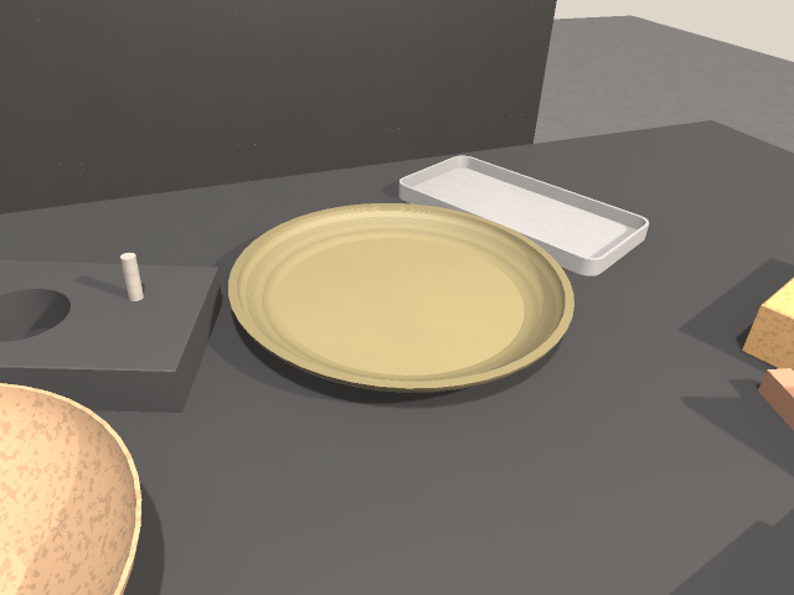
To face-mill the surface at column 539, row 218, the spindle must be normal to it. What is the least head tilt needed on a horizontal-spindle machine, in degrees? 90
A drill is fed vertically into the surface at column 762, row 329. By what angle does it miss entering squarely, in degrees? 90
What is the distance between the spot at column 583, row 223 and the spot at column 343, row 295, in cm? 16
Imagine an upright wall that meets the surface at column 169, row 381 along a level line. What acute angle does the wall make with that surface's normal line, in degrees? 90
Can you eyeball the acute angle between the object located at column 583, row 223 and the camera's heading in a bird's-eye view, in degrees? 50
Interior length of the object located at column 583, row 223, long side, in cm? 13
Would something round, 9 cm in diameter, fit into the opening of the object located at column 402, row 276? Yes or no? yes
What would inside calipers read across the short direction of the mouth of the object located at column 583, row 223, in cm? 7
